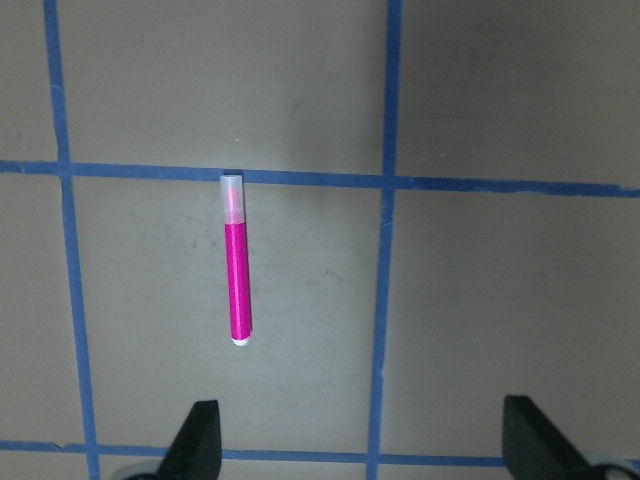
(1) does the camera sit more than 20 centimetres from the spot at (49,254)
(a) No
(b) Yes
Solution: b
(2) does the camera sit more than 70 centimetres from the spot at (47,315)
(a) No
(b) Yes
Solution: a
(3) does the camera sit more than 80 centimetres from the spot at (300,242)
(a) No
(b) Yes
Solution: a
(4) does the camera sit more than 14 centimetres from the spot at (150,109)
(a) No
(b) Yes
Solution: b
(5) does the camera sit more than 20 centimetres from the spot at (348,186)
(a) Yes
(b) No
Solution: a
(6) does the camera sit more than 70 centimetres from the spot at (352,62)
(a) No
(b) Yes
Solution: a
